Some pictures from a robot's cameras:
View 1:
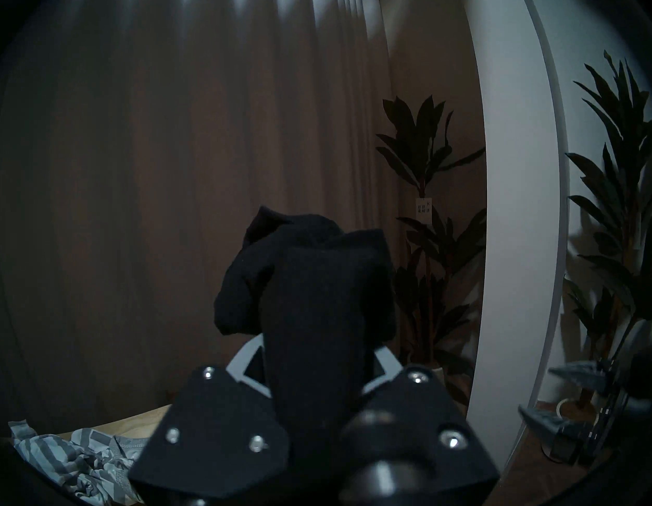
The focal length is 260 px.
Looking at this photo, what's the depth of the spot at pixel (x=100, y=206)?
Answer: Approx. 68.3 cm
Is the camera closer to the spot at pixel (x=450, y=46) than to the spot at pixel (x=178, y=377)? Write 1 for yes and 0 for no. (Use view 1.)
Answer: 0
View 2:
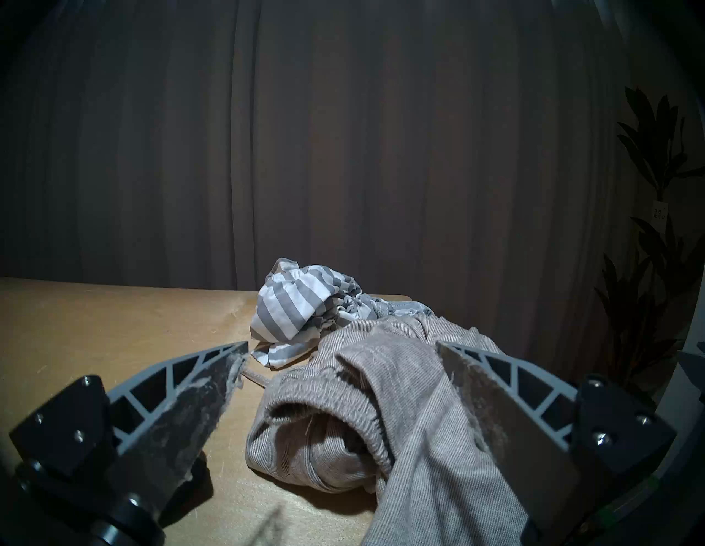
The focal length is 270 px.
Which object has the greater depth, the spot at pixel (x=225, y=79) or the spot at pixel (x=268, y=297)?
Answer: The spot at pixel (x=225, y=79)
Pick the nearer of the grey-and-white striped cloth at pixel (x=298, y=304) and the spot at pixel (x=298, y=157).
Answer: The grey-and-white striped cloth at pixel (x=298, y=304)
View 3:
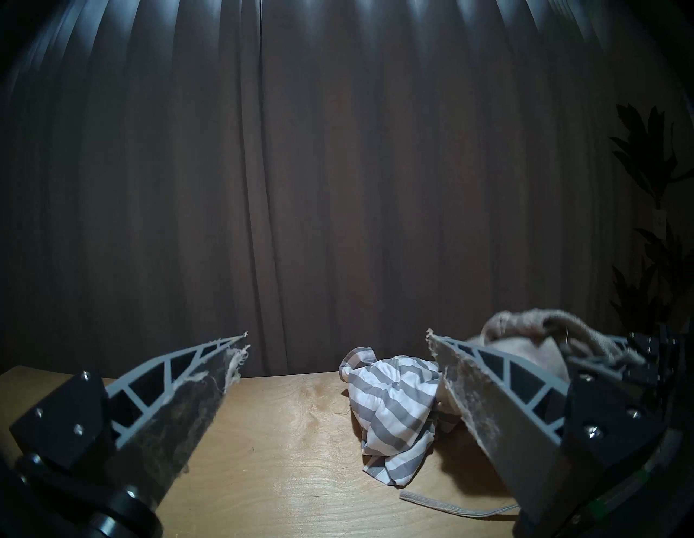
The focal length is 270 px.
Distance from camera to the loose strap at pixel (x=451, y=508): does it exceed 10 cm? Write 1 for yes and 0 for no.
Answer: 1
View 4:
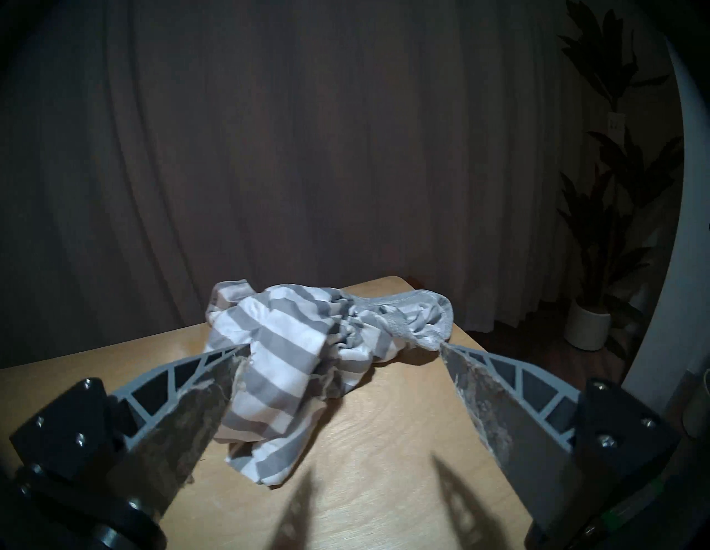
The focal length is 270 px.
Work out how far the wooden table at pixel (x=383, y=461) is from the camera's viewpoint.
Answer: Approx. 18.7 cm
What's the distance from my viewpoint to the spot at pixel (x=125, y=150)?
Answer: Approx. 63.1 cm
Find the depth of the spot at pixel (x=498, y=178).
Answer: Approx. 103.6 cm
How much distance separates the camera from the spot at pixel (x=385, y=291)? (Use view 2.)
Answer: Approx. 115.8 cm
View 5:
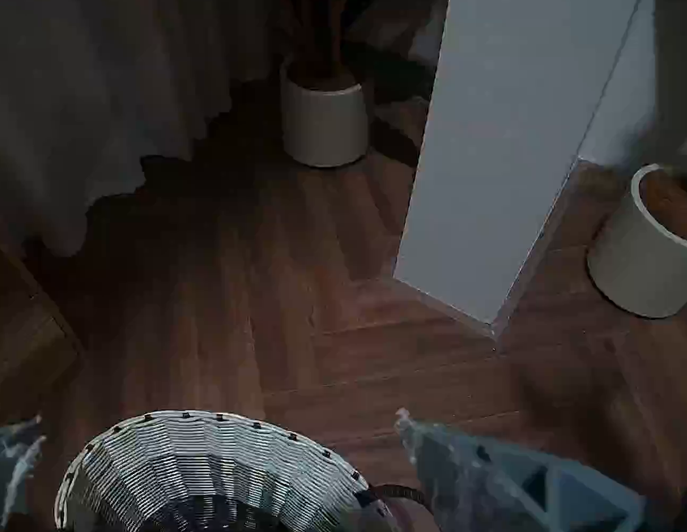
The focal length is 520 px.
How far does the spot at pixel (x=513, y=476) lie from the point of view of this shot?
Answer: Approx. 8.9 cm
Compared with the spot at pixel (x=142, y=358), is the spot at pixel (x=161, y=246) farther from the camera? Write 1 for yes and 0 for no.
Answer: 1
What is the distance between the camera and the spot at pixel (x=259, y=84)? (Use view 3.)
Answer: Approx. 89.5 cm
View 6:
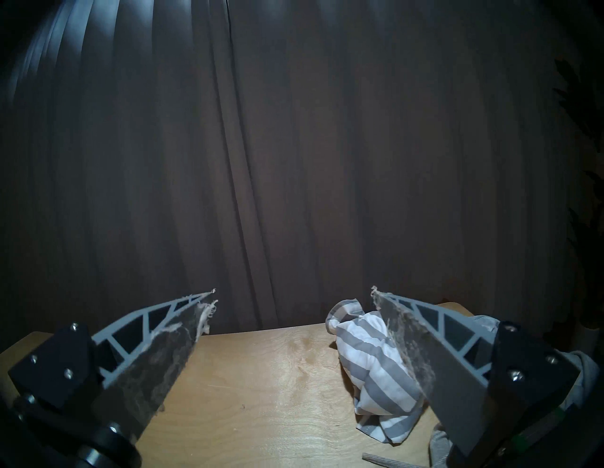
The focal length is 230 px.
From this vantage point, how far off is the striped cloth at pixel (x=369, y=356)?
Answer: Approx. 24.6 cm
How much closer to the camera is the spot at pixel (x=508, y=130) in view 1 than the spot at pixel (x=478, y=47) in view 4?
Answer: 17.4 cm
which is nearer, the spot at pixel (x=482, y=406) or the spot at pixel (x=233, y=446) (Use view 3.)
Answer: The spot at pixel (x=482, y=406)
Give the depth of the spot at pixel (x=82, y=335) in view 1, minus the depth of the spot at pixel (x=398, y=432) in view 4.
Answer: 45.4 cm
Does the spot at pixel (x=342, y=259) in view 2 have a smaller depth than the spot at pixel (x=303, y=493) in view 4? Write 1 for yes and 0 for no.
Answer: 0
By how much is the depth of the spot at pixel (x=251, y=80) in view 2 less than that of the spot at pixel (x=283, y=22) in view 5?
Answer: 51.7 cm
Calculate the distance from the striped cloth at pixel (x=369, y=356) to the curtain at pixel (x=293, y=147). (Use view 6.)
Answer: Approx. 83.0 cm
